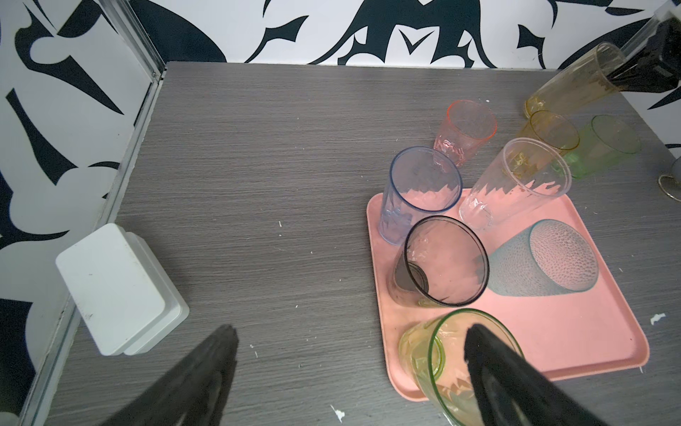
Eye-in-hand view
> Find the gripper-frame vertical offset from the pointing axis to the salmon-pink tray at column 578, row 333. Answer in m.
The gripper should go 0.224 m down.
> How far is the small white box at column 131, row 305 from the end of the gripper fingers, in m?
0.302 m from the fingertips.
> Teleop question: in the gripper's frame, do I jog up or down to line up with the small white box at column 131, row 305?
Shift down.
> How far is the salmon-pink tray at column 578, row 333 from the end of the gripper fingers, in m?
0.435 m from the fingertips.
